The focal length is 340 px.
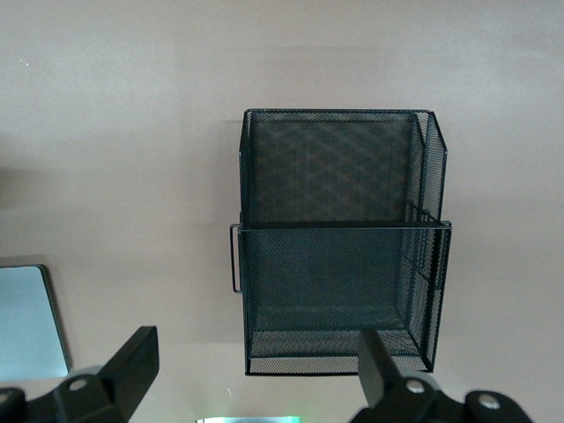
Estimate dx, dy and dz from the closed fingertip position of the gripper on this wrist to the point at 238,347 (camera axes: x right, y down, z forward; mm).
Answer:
(-70, 179, 438)

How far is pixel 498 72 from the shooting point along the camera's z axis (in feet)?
1.612

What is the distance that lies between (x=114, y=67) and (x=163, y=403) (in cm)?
58.2

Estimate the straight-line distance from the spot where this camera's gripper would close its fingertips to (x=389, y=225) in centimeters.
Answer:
26.0

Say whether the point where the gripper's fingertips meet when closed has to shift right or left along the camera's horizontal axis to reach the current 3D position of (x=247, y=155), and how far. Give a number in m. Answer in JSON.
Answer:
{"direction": "left", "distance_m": 0.038}

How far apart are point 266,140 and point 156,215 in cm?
21.1

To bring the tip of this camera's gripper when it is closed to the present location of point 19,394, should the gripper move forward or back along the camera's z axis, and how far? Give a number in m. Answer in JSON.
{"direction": "back", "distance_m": 0.058}

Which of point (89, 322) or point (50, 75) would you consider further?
point (89, 322)

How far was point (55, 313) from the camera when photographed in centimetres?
57.6

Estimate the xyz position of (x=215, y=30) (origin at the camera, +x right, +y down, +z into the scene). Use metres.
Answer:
(-0.096, -0.255, 0.474)

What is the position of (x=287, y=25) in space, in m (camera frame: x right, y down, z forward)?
(0.005, -0.262, 0.473)

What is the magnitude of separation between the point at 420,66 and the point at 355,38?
103 mm

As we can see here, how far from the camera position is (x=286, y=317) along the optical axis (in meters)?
0.580

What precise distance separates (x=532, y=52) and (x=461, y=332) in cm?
45.8

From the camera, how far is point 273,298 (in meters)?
0.573

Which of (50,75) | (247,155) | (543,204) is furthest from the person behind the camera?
(543,204)

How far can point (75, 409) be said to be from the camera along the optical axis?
3.76 inches

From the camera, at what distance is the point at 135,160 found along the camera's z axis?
0.517 meters

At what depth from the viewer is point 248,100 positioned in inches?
19.61

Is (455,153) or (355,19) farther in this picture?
(455,153)

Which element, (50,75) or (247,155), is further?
(50,75)

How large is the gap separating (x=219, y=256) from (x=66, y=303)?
0.915ft

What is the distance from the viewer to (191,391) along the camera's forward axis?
624mm

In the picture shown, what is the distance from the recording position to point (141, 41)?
476mm

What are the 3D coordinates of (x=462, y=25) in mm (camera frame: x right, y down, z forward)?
(251, -263, 475)

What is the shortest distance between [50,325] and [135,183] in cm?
29.5

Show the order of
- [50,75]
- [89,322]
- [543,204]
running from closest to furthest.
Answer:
[50,75] < [543,204] < [89,322]
